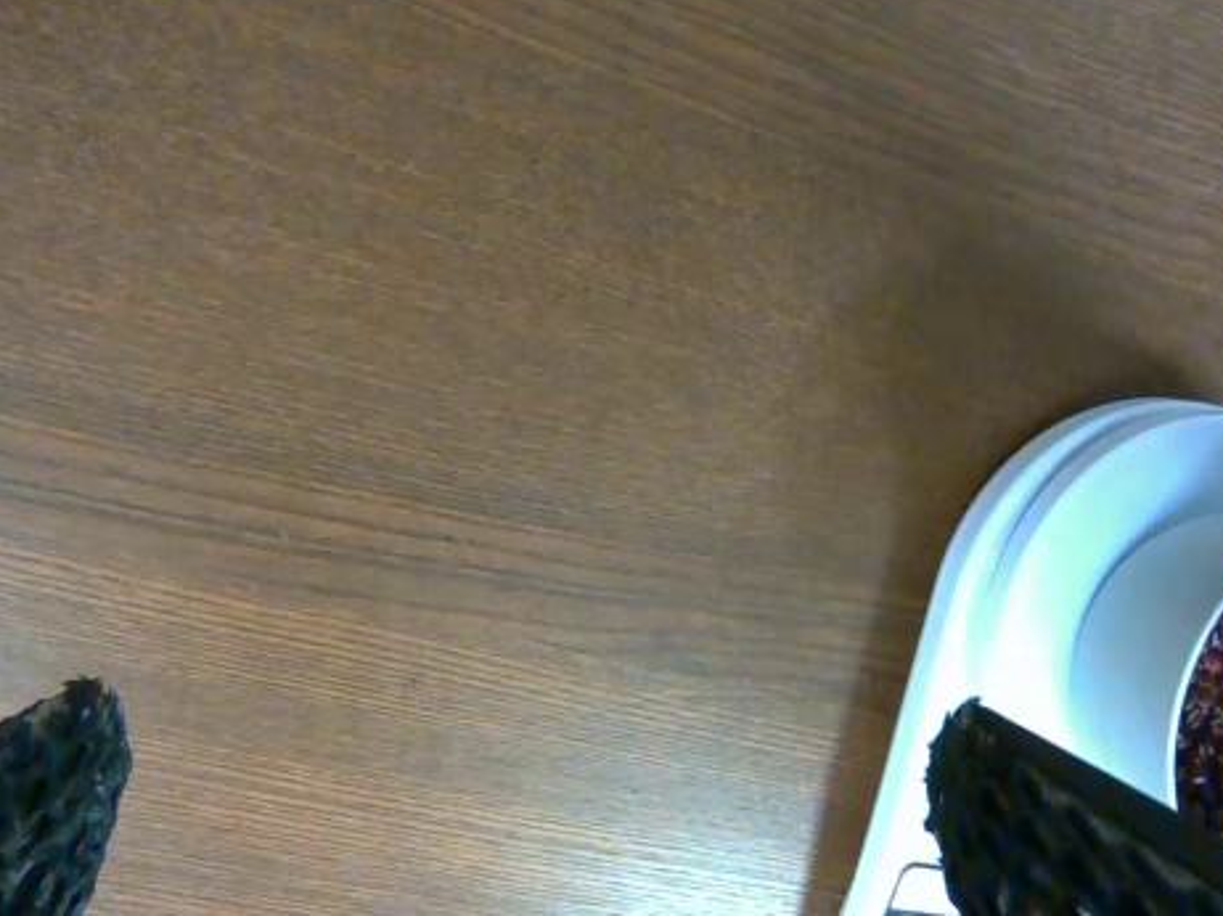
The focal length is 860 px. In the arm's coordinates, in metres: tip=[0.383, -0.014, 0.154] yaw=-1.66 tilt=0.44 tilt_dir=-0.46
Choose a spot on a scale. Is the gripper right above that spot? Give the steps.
Scale: pixel (1144, 464)
Spot straight below the gripper: (447, 530)
Error right in the picture ~ 0.203 m
Error up in the picture ~ 0.021 m
Picture right, in the arm's axes = (cos(yaw), sin(yaw)) = (cos(-1.66), sin(-1.66)) = (-0.089, -0.996)
Picture up, in the arm's axes = (-sin(yaw), cos(yaw)) = (0.996, -0.089)
Move = error right * picture right + error up * picture up = 0.203 * (-0.089, -0.996) + 0.021 * (0.996, -0.089) = (0.003, -0.204) m
Target = tip + move = (0.383, -0.014) + (0.003, -0.204) = (0.386, -0.218) m
Length of the move = sqrt(0.003**2 + (-0.204)**2) = 0.204 m
Lined up (within 0.02 m)? 0.204 >= 0.02, so no
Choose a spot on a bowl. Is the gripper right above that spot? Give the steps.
Bowl: pixel (1168, 589)
Spot straight below the gripper: (447, 530)
Error right in the picture ~ 0.188 m
Error up in the picture ~ -0.010 m
Picture right, in the arm's axes = (cos(yaw), sin(yaw)) = (cos(-1.66), sin(-1.66)) = (-0.089, -0.996)
Picture up, in the arm's axes = (-sin(yaw), cos(yaw)) = (0.996, -0.089)
Move = error right * picture right + error up * picture up = 0.188 * (-0.089, -0.996) + (-0.010) * (0.996, -0.089) = (-0.027, -0.186) m
Target = tip + move = (0.383, -0.014) + (-0.027, -0.186) = (0.356, -0.200) m
Length of the move = sqrt((-0.027)**2 + (-0.186)**2) = 0.188 m
Lined up (within 0.02 m)? 0.188 >= 0.02, so no
